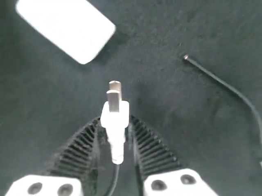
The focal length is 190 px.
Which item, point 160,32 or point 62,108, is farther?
point 62,108

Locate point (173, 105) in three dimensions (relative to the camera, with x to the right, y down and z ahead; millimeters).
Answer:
(37, 8, 153)

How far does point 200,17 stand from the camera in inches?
5.01

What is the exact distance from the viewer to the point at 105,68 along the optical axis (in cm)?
14.0

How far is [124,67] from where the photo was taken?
0.14 meters

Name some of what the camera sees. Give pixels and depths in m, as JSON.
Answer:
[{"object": "rounded white outlet socket", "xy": [65, 26], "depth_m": 0.118}]

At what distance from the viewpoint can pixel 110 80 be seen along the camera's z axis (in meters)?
0.14

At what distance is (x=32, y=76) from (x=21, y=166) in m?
0.09

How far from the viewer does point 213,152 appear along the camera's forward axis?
0.562 ft

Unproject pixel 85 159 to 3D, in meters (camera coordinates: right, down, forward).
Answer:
(-0.021, 0.030, 0.089)

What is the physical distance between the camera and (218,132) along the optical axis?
16.3 centimetres

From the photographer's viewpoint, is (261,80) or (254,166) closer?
(261,80)

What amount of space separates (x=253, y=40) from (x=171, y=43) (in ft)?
0.19

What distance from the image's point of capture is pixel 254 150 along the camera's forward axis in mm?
171

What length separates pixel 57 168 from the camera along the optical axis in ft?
0.27

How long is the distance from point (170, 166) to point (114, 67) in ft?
0.27

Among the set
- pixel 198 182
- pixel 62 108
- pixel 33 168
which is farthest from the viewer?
pixel 33 168

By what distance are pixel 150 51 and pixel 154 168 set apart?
3.26 inches
